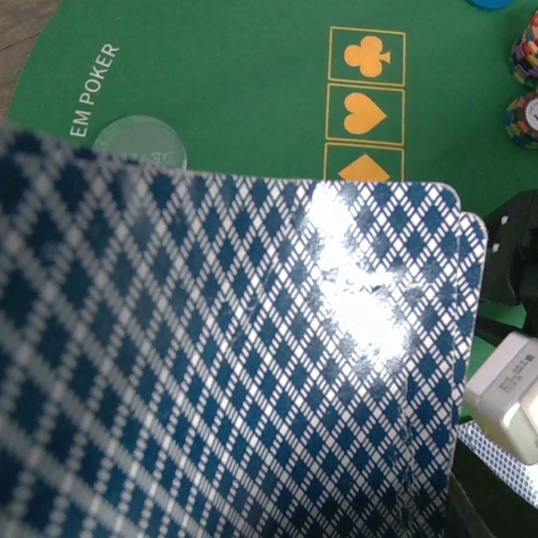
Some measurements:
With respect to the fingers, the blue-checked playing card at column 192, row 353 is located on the left.
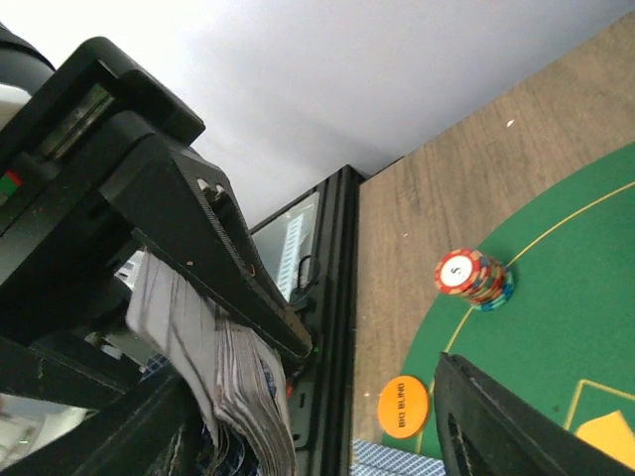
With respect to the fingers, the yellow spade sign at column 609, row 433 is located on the right.
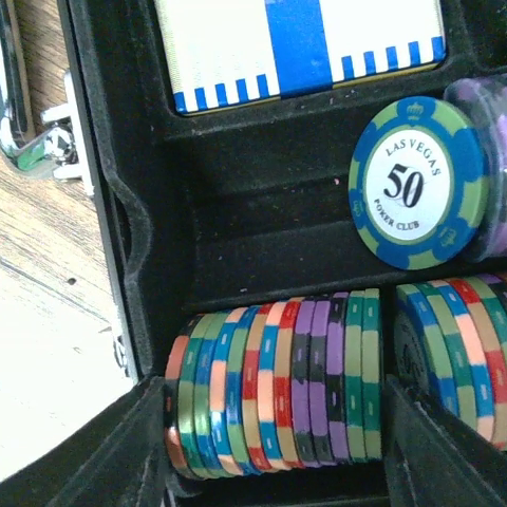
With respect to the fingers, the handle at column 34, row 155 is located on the left.
